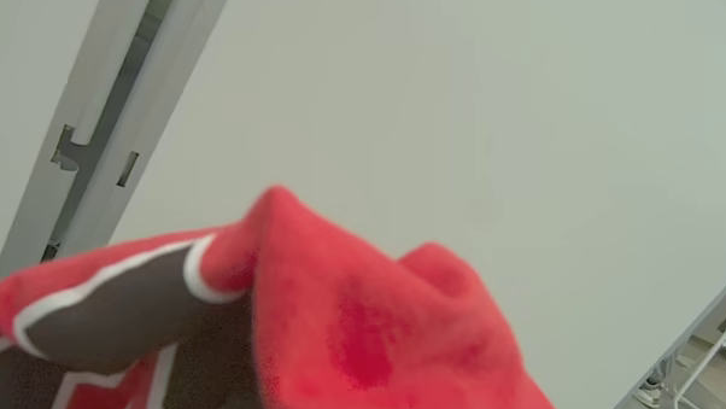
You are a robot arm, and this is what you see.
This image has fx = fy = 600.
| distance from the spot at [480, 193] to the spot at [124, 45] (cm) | 41.5 |
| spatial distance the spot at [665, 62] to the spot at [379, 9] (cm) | 37.7 |
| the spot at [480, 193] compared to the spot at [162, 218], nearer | spot at [162, 218] |
